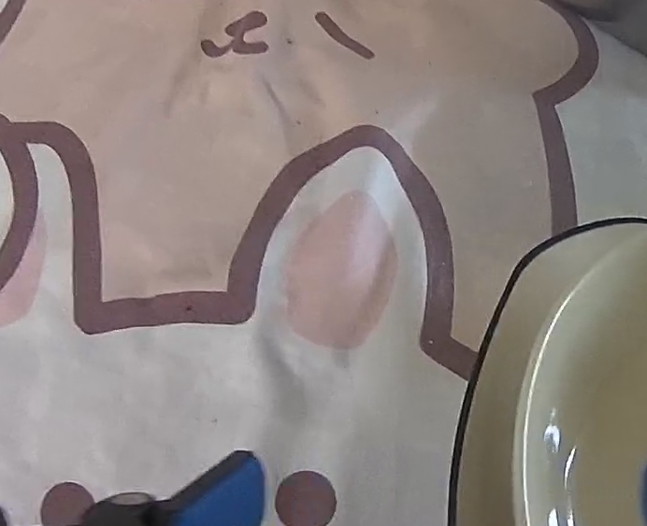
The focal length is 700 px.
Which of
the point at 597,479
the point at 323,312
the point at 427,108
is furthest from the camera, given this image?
the point at 427,108

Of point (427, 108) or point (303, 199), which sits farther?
point (427, 108)

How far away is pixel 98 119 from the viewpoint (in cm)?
29.0

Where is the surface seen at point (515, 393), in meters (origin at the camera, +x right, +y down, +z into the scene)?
(0.053, 0.036, 0.186)

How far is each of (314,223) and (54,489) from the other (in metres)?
0.137

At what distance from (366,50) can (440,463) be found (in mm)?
190

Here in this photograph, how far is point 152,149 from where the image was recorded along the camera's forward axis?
0.283 m

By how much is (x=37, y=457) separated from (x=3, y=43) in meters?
0.204

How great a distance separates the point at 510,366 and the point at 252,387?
0.090 meters

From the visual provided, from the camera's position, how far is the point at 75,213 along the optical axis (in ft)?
0.877

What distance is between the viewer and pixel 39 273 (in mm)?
254

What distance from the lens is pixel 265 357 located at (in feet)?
0.797

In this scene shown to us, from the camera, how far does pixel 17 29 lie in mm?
315

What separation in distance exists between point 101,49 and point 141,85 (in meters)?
0.034

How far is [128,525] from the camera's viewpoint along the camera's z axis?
3.63 inches

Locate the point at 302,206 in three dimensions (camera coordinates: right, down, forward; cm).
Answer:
(-0.8, -2.2, 27.3)

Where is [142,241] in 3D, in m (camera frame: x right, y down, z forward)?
(-0.070, -0.009, 0.262)

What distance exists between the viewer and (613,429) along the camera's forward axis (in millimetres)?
216

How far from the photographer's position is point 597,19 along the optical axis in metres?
0.333

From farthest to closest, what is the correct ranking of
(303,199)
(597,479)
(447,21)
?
(447,21), (303,199), (597,479)

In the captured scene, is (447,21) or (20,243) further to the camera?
(447,21)

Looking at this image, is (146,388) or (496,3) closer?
(146,388)

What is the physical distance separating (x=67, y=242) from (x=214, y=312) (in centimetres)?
6.7
